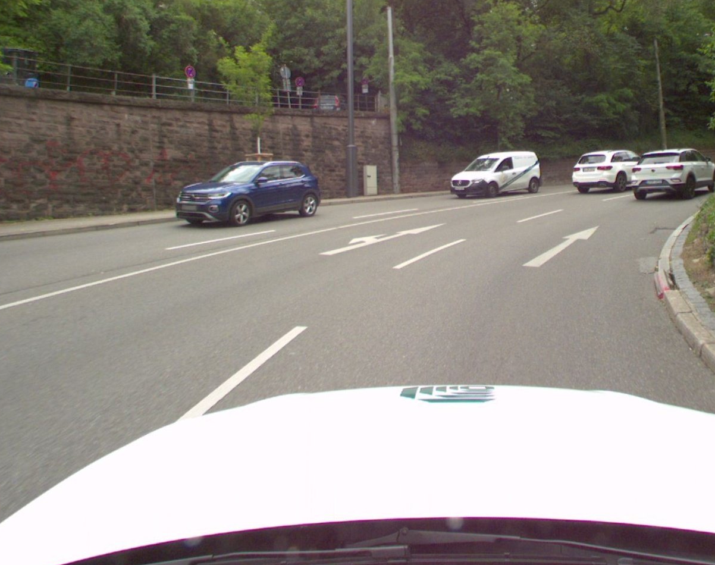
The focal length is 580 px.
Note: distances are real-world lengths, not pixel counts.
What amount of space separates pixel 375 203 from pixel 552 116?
19.2 metres

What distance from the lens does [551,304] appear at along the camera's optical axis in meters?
6.26

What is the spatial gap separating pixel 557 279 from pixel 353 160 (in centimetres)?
1906

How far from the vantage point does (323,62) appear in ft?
132

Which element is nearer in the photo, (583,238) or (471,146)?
(583,238)

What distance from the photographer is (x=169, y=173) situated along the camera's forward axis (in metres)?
20.7

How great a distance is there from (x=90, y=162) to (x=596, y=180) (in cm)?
1709

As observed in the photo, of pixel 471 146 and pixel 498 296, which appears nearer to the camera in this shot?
pixel 498 296

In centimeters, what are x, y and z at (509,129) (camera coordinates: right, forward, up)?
(794, 2852, 770)

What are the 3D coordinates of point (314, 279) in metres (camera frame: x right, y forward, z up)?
(-0.52, 7.99, 0.06)

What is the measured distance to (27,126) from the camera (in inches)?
675

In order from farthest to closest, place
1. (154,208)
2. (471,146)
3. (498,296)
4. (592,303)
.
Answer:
(471,146) → (154,208) → (498,296) → (592,303)

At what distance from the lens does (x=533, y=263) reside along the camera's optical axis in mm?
8585

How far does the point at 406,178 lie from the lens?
28968 millimetres

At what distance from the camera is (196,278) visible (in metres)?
8.29

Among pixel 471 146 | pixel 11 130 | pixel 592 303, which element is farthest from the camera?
pixel 471 146

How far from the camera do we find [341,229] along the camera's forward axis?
13.5 metres

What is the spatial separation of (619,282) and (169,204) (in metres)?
16.8

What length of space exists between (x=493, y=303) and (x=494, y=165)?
18.5 metres

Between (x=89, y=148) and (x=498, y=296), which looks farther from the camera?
(x=89, y=148)

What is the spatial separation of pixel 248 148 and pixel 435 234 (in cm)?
1334

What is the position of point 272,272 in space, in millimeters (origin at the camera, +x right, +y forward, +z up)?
(-1167, 8601, 175)

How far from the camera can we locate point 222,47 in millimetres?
33770
